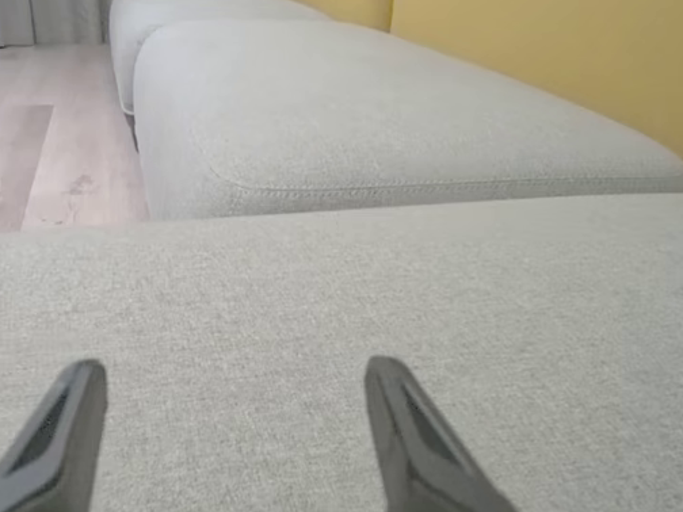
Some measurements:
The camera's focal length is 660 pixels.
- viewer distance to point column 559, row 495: 22.1 centimeters
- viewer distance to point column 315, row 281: 33.9 centimeters
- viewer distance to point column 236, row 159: 67.2 centimeters
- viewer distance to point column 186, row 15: 164.5 centimeters
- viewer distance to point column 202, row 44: 114.8 centimeters
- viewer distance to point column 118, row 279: 32.7 centimeters
